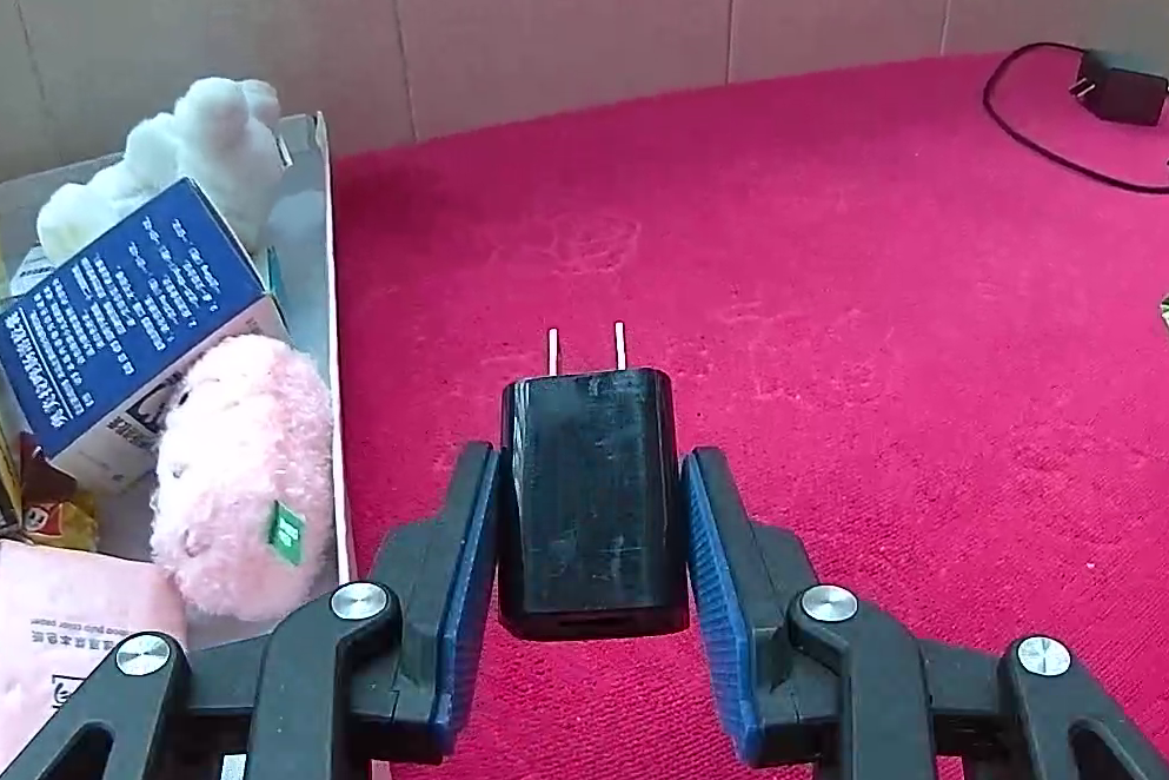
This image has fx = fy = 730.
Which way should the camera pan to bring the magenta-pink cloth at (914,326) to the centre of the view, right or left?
right
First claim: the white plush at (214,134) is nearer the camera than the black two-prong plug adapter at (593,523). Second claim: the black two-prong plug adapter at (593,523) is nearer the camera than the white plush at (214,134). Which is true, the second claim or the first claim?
the second claim
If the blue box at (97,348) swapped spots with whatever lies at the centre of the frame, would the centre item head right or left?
left
